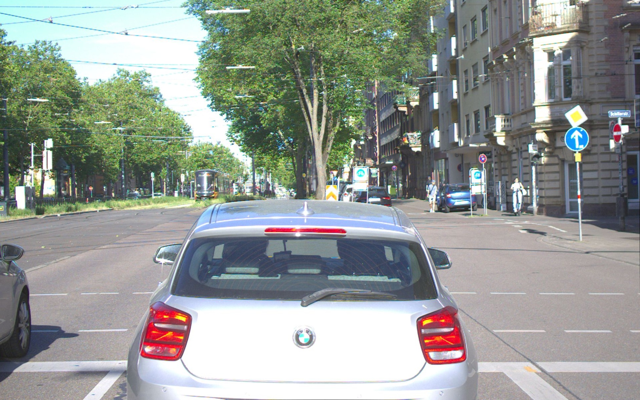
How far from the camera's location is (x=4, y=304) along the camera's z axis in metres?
8.76

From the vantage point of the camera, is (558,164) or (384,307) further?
(558,164)

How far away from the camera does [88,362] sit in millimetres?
9694

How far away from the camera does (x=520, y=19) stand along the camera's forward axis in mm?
56829

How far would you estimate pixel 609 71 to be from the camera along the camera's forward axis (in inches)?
1873

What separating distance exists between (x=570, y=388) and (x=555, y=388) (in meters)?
0.11

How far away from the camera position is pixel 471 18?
7295 cm

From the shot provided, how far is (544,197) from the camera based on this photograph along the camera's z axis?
49.5m

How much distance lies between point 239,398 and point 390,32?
57.7 metres

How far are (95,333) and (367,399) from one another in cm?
697

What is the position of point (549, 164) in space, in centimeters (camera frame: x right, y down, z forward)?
(1006, -135, 4965)

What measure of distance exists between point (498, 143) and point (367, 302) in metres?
57.6

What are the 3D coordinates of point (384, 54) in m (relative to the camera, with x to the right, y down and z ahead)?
(3.73, -7.86, 63.81)

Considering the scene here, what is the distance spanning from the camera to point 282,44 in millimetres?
61687

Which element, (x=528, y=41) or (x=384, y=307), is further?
(x=528, y=41)

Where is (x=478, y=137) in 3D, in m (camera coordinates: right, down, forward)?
(9.99, -3.65, 71.23)

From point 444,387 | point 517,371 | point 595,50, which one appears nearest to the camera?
point 444,387

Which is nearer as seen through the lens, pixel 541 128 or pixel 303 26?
pixel 541 128

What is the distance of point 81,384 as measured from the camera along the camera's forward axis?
28.5ft

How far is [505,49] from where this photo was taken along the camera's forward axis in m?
60.7

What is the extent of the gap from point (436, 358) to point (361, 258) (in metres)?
0.93

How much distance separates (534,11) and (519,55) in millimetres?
3893

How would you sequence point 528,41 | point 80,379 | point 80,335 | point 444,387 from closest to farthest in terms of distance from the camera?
1. point 444,387
2. point 80,379
3. point 80,335
4. point 528,41
